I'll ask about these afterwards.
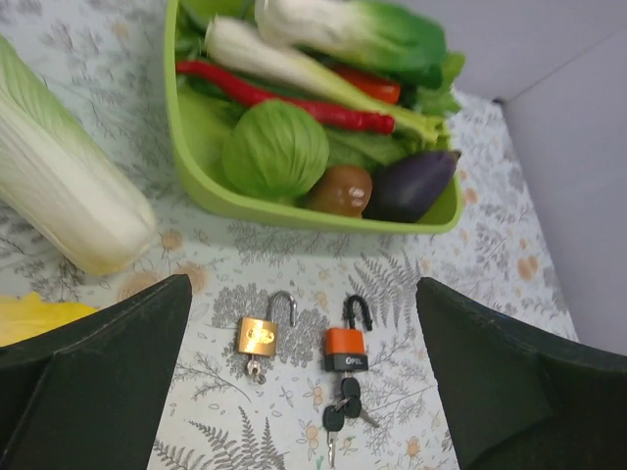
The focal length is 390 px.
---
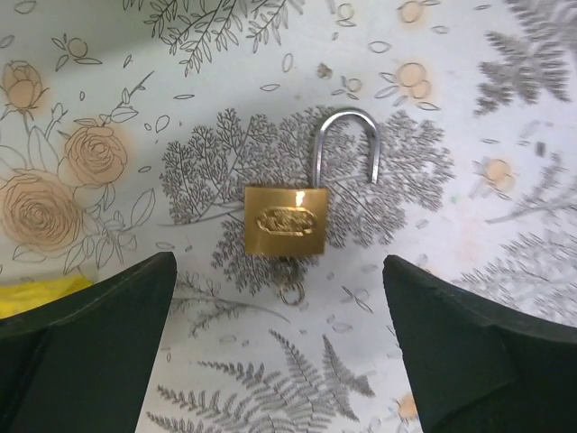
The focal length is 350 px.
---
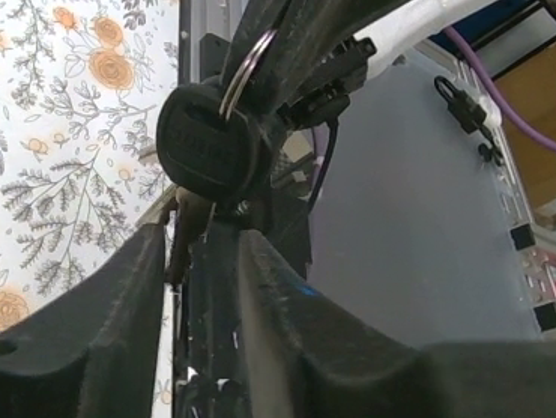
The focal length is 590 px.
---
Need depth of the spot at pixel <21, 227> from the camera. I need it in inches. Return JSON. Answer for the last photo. {"value_in": 14.1}
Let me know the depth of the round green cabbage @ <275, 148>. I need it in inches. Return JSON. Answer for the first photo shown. {"value_in": 12.8}
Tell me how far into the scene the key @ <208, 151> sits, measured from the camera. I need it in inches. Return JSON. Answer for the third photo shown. {"value_in": 4.5}
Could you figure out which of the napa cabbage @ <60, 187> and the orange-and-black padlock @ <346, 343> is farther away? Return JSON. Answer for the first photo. {"value": "orange-and-black padlock"}
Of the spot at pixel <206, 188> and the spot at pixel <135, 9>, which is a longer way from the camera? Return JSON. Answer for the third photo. {"value": "spot at pixel <135, 9>"}
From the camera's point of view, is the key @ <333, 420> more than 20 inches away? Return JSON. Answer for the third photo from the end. {"value": false}
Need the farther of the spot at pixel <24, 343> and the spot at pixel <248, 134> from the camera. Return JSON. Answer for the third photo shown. {"value": "spot at pixel <248, 134>"}
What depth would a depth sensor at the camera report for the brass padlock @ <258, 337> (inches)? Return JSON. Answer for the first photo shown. {"value_in": 13.7}
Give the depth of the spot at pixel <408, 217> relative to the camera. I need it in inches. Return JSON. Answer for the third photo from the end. {"value_in": 17.1}
